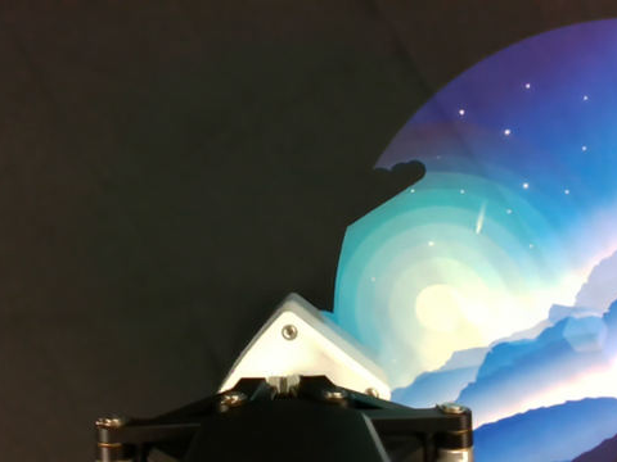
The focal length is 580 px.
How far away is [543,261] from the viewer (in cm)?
36.6

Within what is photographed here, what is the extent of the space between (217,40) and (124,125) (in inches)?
3.14

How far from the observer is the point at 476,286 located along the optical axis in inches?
14.46

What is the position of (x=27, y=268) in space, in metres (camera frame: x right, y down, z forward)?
(-0.182, 0.025, 0.370)

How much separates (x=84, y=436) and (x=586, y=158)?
1.193 feet

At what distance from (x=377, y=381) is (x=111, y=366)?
0.18 metres

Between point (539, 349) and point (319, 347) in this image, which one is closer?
point (319, 347)

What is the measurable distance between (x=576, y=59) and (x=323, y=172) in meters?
0.17

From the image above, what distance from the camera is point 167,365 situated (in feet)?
1.22

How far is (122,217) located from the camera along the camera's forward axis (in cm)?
36.9

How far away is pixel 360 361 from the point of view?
0.30 m

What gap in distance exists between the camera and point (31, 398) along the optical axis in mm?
373

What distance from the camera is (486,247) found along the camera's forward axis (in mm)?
366

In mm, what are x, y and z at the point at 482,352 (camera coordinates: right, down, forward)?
(109, 76, 369)

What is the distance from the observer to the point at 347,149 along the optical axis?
0.36 m

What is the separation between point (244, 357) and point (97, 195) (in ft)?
0.50

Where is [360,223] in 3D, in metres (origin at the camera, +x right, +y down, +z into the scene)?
(0.033, -0.004, 0.367)

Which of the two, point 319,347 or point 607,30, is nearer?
point 319,347

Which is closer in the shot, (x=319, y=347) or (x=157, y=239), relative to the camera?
(x=319, y=347)

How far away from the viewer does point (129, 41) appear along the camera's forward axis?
1.198 ft

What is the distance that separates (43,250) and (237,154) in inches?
5.52
